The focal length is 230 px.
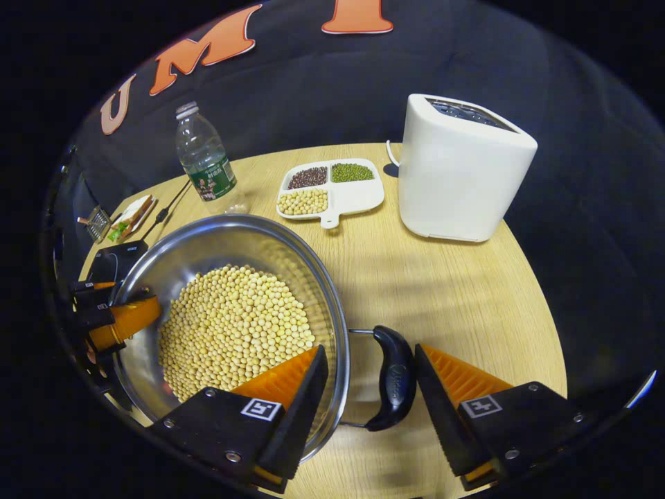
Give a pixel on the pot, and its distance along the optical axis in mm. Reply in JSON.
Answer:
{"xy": [234, 239], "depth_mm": 225}

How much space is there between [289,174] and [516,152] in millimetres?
350

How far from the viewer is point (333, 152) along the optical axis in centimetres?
45.5

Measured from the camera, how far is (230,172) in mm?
276

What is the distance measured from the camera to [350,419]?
13.5 cm

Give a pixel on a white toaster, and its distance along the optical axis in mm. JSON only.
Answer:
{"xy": [459, 170], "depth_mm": 167}

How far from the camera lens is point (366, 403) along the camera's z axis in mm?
144

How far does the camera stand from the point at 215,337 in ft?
0.634

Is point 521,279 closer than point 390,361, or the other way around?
point 390,361

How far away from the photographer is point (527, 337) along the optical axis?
0.483 feet

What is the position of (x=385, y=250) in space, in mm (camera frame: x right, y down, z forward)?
(61, 1, 251)

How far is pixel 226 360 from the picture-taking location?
0.174m

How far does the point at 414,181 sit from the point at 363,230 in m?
0.100

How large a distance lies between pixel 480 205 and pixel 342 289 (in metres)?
0.177

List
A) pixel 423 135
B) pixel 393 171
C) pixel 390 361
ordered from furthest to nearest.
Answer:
pixel 393 171 → pixel 423 135 → pixel 390 361

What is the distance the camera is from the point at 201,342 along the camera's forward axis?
189 mm

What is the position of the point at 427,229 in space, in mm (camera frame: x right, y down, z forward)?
(108, -26, 235)

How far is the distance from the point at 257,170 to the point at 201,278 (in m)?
0.311

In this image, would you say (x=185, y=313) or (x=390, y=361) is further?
(x=185, y=313)
